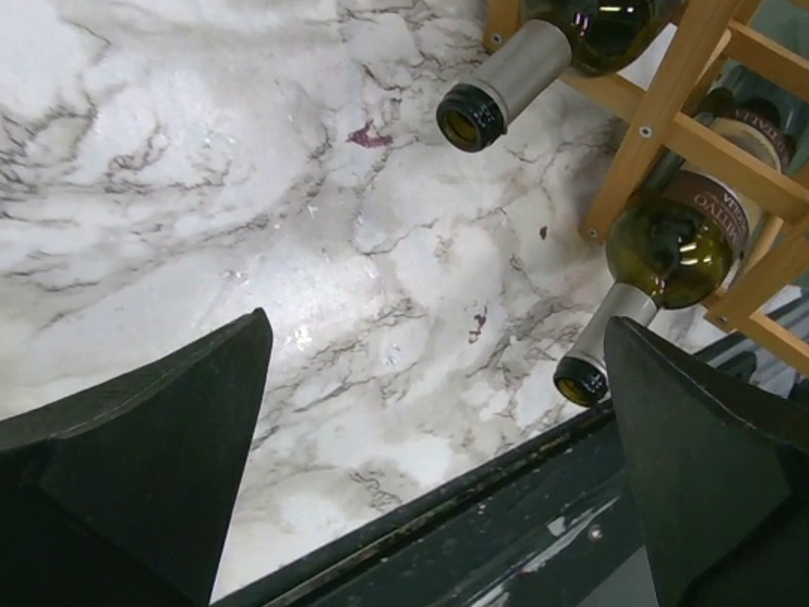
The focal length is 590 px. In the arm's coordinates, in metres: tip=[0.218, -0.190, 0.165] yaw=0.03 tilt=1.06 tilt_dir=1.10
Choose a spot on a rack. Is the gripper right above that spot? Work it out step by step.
Rack: pixel (698, 53)
Spot straight below the gripper: (226, 294)
Gap right in the image: about 0.175 m
Gap up in the image: about 0.114 m
Image right, in the arm's axes = (cos(yaw), sin(yaw)) = (cos(0.03), sin(0.03)) = (1.000, 0.030)
Image up, in the arm's axes = (-sin(yaw), cos(yaw)) = (-0.030, 1.000)
Move = gap right * image right + gap up * image up = 0.175 * (1.000, 0.030) + 0.114 * (-0.030, 1.000) = (0.172, 0.119) m
Goal = tip + move = (0.218, -0.190) + (0.172, 0.119) = (0.390, -0.071) m
Length of the move = sqrt(0.172^2 + 0.119^2) = 0.209 m
Lined up (within 0.02 m)? 0.209 >= 0.02, so no
